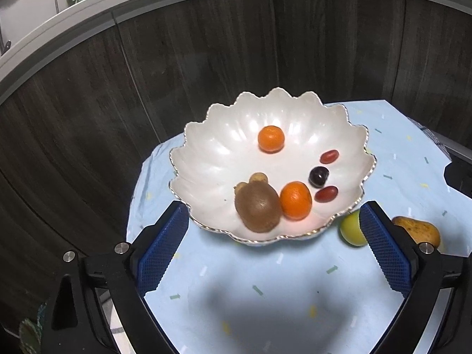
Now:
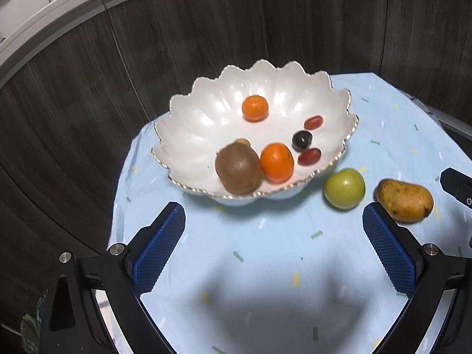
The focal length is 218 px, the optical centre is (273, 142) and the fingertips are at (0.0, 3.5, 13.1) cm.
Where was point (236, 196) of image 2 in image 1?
[258, 236]
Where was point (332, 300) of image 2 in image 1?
[344, 329]
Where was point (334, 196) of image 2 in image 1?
[350, 234]
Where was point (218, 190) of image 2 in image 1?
[238, 228]
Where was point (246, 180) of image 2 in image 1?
[267, 220]
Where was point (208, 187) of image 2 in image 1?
[228, 224]
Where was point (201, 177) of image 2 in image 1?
[219, 211]
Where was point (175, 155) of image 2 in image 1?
[192, 187]
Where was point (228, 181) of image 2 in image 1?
[249, 220]
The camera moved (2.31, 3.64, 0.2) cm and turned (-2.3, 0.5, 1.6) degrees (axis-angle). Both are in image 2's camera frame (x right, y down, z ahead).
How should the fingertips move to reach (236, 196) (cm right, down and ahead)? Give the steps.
Match in image 1: (258, 236)
Lens distortion: too large to triangulate
Depth ≈ 19.2 cm
Right of the camera ≈ -3.4 cm
Down from the camera ≈ 4.9 cm
From the fingertips = (right, down, depth) − fingertips = (-3.4, 4.9, 19.2) − (0.0, 3.5, 13.1) = (-3.4, 1.4, 6.1) cm
Between the fingers? no
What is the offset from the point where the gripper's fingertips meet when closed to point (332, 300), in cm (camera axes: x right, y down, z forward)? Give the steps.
Match in image 1: (344, 329)
Lens distortion: too large to triangulate
Depth ≈ 16.6 cm
Right of the camera ≈ 5.7 cm
Down from the camera ≈ 15.5 cm
From the fingertips = (right, down, depth) − fingertips = (5.7, 15.5, 16.6) − (0.0, 3.5, 13.1) = (5.7, 12.0, 3.5) cm
Between the fingers? no
